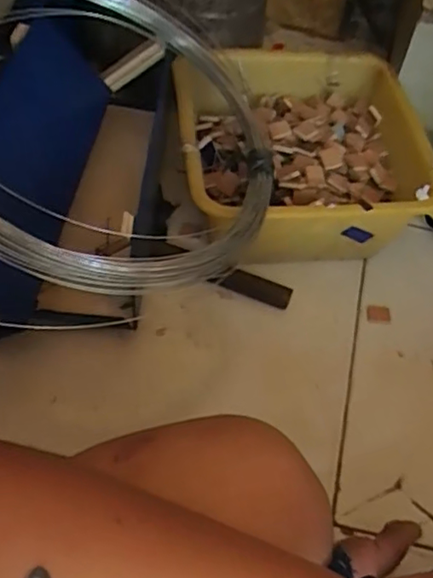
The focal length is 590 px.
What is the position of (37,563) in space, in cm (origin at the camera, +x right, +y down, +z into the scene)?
(-7.8, 11.9, 25.6)

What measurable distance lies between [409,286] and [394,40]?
1.518ft

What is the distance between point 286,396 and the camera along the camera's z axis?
59.1 centimetres

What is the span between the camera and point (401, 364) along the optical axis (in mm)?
626

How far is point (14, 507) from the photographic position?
26.2 cm

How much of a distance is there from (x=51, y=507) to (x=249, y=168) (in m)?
0.434

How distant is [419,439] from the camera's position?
1.872 ft

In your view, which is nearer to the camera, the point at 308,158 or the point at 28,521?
the point at 28,521

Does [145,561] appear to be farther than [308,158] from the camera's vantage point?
No

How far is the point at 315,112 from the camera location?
0.718m

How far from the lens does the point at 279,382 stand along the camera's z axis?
0.600 m

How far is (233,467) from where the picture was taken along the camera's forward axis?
34.0 centimetres

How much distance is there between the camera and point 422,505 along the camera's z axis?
0.530 m

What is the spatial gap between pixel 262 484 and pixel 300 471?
0.032m

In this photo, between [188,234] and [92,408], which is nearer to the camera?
[92,408]

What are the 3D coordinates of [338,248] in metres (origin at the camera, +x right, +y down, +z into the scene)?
(0.140, -0.046, 0.675)

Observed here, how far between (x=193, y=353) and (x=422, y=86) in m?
0.443

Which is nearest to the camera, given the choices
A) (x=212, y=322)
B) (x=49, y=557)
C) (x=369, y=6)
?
(x=49, y=557)

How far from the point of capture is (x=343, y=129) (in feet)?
2.368

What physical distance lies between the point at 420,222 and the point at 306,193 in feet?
0.648

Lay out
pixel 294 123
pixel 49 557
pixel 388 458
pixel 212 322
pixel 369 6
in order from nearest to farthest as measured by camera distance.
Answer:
pixel 49 557 → pixel 388 458 → pixel 212 322 → pixel 294 123 → pixel 369 6

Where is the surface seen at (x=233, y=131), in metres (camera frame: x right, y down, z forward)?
(0.022, -0.190, 0.731)
